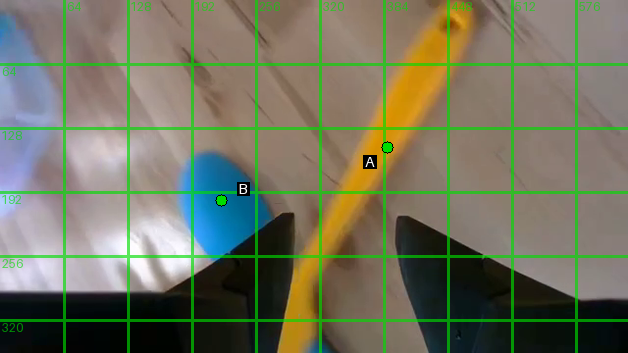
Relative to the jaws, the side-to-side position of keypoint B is 6.3 cm left.
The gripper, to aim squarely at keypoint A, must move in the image up.
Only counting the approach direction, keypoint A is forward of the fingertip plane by 3.4 cm.
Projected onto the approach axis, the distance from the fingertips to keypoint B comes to 6.5 cm.
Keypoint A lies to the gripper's right.
